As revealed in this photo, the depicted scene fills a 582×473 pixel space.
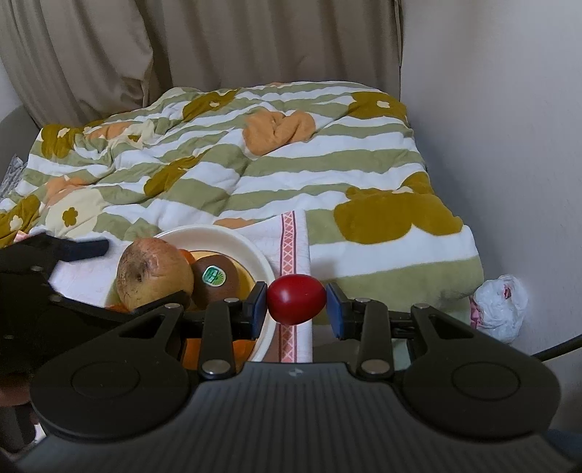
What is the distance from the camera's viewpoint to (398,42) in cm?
89.0

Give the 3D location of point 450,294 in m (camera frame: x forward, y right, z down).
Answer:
(0.371, 0.246, 0.111)

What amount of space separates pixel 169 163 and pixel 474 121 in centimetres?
89.6

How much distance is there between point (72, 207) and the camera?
652mm

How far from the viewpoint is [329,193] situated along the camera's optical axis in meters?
0.550

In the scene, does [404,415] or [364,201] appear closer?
[404,415]

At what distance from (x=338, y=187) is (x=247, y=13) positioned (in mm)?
953

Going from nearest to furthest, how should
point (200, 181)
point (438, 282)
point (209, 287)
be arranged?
point (209, 287), point (438, 282), point (200, 181)

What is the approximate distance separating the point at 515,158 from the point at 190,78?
1.350 m

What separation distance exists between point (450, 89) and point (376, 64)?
0.570 metres

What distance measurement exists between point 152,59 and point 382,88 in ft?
3.503

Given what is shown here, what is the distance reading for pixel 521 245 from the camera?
451 millimetres

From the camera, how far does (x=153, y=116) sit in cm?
97.5

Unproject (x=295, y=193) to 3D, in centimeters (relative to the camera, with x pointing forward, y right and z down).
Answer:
(60.6, 0.3, -6.8)

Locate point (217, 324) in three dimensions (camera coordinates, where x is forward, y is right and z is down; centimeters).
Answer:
(8.1, -2.5, 3.2)

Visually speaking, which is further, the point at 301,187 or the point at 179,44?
the point at 179,44

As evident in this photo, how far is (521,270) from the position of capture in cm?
45.0

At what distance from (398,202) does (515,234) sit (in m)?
0.337

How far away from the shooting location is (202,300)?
0.231 metres

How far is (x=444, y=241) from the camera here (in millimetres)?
379

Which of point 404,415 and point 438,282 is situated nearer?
point 404,415

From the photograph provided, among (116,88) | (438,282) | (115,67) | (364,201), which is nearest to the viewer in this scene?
(438,282)

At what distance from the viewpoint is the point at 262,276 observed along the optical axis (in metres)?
0.254
